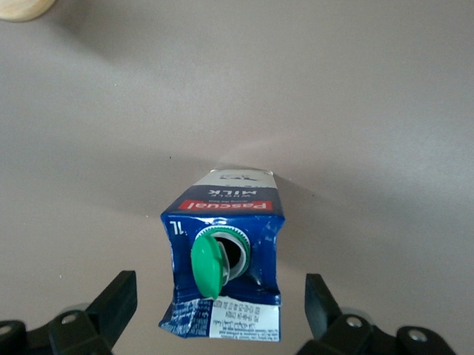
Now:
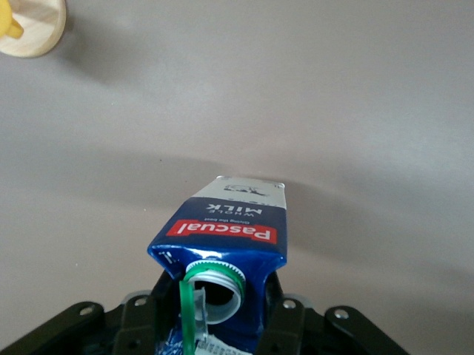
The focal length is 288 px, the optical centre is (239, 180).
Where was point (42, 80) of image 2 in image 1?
[31, 51]
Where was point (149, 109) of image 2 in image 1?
[159, 94]
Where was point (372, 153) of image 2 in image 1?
[427, 165]
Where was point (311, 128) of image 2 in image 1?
[355, 130]
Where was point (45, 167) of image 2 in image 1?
[29, 156]
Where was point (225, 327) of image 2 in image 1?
moved
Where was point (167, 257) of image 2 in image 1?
moved
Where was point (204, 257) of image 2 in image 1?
moved
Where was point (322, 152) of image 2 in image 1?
[366, 160]
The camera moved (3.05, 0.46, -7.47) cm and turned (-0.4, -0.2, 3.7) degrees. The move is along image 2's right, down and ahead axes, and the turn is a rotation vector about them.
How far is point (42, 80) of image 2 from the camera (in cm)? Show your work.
Match in image 1: (31, 51)
Lens distortion: small
Corrected for the turn = (31, 51) rotated by (0.4, 0.2, -3.7) degrees = (24, 63)
Shift in x = 24 − 42 = -18 px
Pixels from centre = 24 − 239 = -215 px
Depth = (focal length × move right − pixels from centre × move ahead) / shift = (288 × 3.05 − (-215) × (-7.47)) / (-18) = (878.4 − 1606.05) / (-18) = -727.65 / (-18) = 40.4 cm
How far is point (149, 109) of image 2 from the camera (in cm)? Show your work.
Match in image 1: (159, 94)
Lens distortion: small
Corrected for the turn = (159, 94) rotated by (0.4, 0.2, -3.7) degrees = (154, 97)
Shift in y = 97 − 109 = -12 px
Pixels from centre = 97 − 180 = -83 px
Depth = (focal length × move down − pixels from centre × move ahead) / shift = (288 × 0.46 − (-83) × (-7.47)) / (-12) = (132.48 − 620.01) / (-12) = -487.53 / (-12) = 40.6 cm
